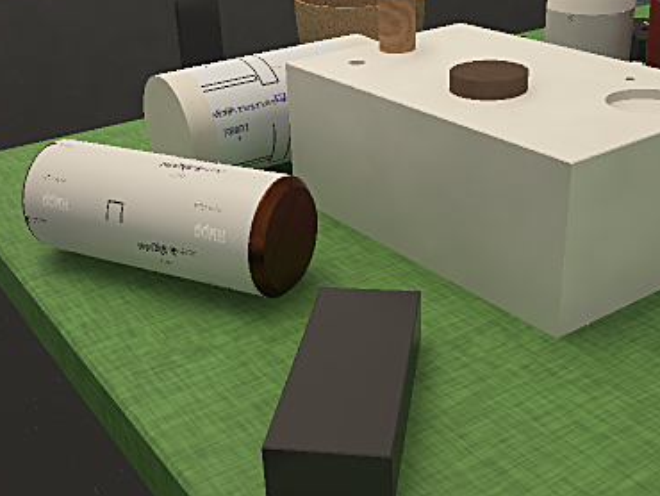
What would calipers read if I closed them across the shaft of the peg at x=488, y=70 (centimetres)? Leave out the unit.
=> 3.4
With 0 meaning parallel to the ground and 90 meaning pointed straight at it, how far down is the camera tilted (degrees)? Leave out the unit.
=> 26
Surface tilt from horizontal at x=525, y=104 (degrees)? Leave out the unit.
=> 2
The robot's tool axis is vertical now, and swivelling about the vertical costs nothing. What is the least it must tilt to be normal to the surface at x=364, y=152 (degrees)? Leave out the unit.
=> 90
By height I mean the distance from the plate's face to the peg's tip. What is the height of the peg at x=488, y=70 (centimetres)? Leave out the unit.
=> 0.8
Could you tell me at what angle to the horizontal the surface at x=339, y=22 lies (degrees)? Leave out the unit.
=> 88
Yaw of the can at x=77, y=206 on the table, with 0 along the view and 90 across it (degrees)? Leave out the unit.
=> 60
